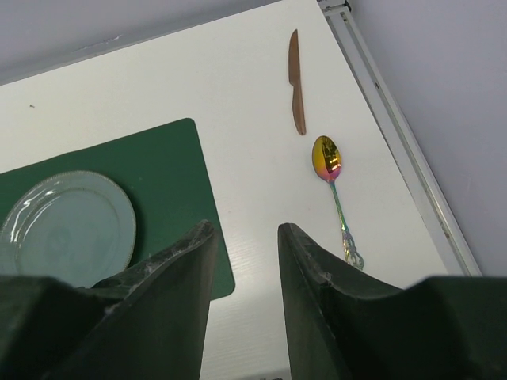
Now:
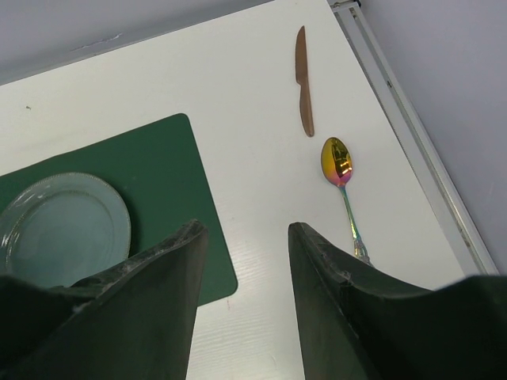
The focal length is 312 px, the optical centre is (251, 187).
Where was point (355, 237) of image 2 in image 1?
[343, 229]
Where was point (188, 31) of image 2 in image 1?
[187, 33]
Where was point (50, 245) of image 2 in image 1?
[58, 238]
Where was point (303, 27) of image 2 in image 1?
[295, 30]
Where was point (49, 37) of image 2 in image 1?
[53, 40]
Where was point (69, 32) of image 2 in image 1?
[72, 35]
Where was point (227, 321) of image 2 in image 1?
[225, 306]
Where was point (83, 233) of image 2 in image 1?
[90, 227]
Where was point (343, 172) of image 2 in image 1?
[332, 169]
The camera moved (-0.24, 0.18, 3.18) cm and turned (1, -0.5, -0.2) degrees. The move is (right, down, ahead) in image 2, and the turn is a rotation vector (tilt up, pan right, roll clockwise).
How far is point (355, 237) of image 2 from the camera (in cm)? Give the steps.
In image 1: (343, 229)
Lens distortion: small
Without the rotation = (343, 229) rotated by (-1, 0.5, 0.2) degrees = (346, 235)
Parallax in x = 346 - 355 = -9 px, too small to triangulate
Estimated depth ≈ 41.9 cm
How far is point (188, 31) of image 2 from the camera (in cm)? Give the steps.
In image 1: (187, 33)
Lens distortion: small
Without the rotation = (187, 33) rotated by (-1, 0.5, 0.2) degrees = (191, 40)
Parallax in y = 40 - 31 = 9 px, too small to triangulate
Estimated depth ≈ 57.5 cm
